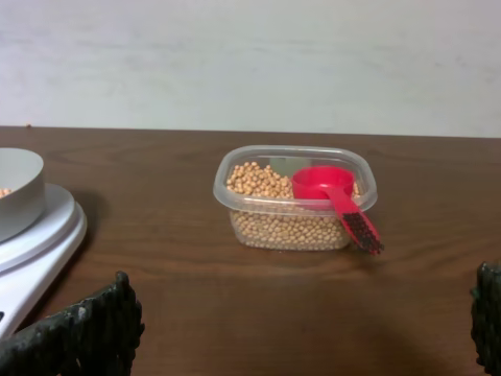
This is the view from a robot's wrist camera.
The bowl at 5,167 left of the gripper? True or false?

true

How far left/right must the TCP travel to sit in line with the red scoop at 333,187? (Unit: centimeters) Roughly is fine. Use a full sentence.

Relative to the jaws, the side-to-side position of the red scoop at 333,187 is 3 cm right.

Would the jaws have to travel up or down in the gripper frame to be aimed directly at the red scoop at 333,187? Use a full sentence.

In gripper coordinates, the vertical direction toward the red scoop at 333,187 is down.

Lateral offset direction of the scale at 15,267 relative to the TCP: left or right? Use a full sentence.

Relative to my fingers, the scale at 15,267 is on my left.

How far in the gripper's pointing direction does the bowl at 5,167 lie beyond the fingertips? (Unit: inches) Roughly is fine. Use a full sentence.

Along where the gripper points, the separation between its tips and the bowl at 5,167 is 9 in.

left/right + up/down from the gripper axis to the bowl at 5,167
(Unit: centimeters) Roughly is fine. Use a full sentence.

The alignment correction needed for the bowl at 5,167 in gripper coordinates is 29 cm left and 5 cm down.

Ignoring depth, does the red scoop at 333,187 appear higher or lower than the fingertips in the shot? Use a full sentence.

In the shot, the red scoop at 333,187 appears higher than the fingertips.

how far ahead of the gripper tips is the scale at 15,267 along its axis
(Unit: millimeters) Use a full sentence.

The scale at 15,267 lies ahead of the gripper tips, along the gripper axis, by 155 mm.

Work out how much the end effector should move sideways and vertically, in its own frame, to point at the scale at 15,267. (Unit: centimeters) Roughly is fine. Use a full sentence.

The alignment correction needed for the scale at 15,267 in the gripper frame is 24 cm left and 11 cm down.

